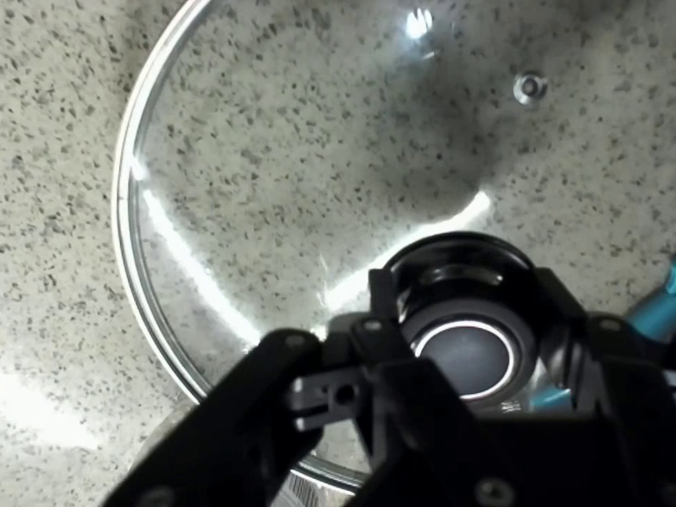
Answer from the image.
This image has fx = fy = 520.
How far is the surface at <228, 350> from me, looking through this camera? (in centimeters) 29 cm
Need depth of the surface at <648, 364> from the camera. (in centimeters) 10 cm
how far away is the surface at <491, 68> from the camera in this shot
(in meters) 0.21 m
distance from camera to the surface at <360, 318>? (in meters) 0.13 m
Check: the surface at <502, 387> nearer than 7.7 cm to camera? no
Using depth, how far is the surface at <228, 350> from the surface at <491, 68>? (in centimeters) 20 cm
